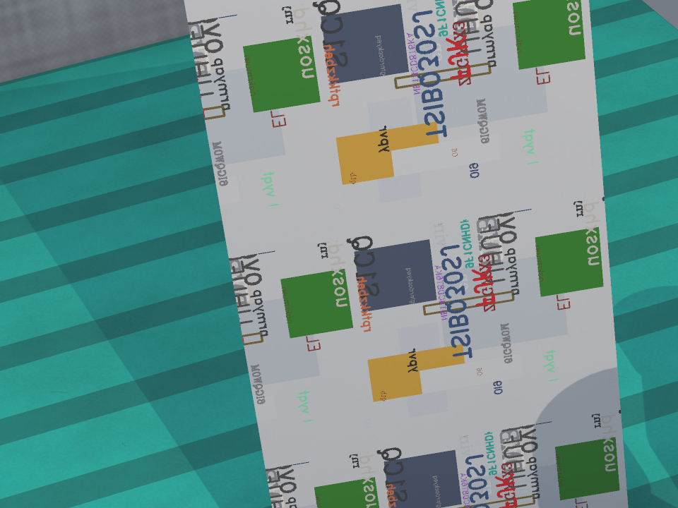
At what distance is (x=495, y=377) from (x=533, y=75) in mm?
84

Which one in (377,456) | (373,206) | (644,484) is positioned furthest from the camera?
(644,484)

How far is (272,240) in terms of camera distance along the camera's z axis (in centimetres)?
56.0

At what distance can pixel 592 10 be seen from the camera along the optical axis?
0.916 m

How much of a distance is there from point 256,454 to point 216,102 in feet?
0.560

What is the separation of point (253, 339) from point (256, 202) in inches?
1.50

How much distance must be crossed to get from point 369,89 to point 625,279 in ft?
0.722

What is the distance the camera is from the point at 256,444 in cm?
68.7

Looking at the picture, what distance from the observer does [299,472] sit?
1.951 feet

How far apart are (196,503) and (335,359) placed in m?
0.106

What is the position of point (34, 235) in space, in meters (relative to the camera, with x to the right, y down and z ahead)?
(-0.107, -0.007, 0.815)

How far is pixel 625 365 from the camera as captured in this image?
2.293 feet

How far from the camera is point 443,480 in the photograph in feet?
1.971

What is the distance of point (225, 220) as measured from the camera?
1.824 feet

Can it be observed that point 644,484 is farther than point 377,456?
Yes

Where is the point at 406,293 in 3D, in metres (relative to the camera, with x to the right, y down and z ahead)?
(0.017, 0.010, 0.572)

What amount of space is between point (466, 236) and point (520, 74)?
0.045 m

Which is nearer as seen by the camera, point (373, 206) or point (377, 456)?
point (373, 206)

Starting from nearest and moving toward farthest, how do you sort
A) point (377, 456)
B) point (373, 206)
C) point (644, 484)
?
point (373, 206), point (377, 456), point (644, 484)

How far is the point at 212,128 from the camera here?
0.544 metres

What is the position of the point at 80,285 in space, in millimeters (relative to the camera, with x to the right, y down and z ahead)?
(-87, 11, 781)

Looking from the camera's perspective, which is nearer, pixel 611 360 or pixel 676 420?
pixel 611 360

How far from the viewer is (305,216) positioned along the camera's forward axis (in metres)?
0.558
